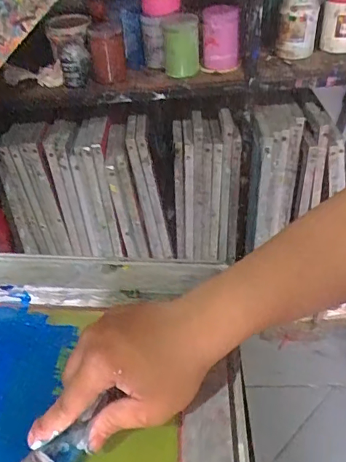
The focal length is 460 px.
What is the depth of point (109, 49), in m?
1.136
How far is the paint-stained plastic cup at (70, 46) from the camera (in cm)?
119.7
